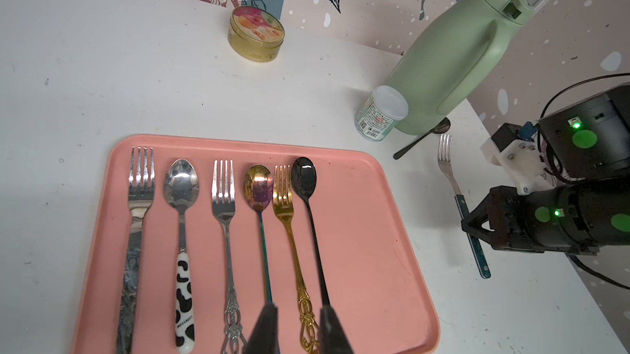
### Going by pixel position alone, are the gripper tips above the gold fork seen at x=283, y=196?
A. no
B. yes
A

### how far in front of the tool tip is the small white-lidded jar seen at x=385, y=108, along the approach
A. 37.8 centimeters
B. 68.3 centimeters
A

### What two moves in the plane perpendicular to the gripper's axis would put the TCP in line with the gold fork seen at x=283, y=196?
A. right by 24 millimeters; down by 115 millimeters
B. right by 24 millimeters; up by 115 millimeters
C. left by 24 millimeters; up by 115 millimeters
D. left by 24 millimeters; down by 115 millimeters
D

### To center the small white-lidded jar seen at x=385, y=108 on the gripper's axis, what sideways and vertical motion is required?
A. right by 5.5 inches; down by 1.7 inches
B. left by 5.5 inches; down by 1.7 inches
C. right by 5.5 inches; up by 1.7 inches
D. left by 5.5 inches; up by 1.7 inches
A

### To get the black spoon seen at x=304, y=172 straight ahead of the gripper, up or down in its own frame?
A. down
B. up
A

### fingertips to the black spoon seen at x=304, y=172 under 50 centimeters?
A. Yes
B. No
A

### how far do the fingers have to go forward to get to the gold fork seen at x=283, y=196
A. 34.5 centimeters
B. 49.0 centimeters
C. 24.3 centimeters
C

